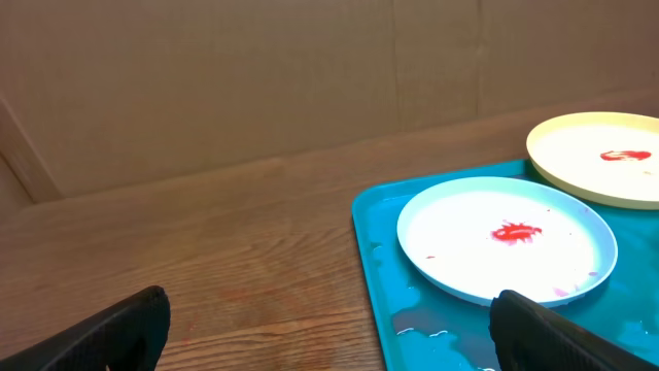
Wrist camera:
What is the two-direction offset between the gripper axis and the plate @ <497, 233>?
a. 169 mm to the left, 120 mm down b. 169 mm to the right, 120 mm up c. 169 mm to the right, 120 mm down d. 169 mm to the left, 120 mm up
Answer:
c
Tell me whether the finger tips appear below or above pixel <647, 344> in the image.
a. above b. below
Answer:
a
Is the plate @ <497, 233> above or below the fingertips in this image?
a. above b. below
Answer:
a
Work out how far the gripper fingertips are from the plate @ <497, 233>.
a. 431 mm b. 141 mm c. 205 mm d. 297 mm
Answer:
d
